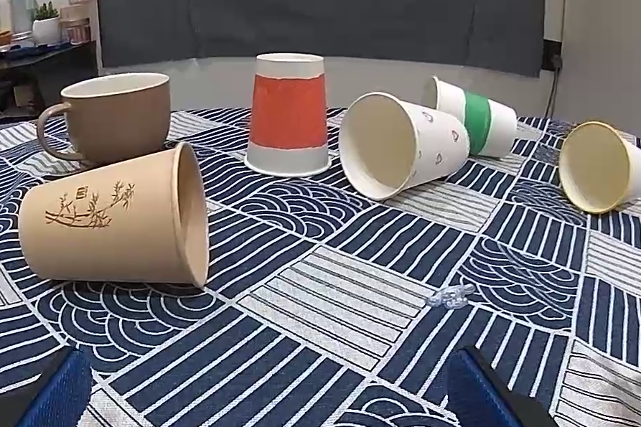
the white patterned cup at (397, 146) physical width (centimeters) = 6.7
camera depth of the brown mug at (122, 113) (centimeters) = 33.9
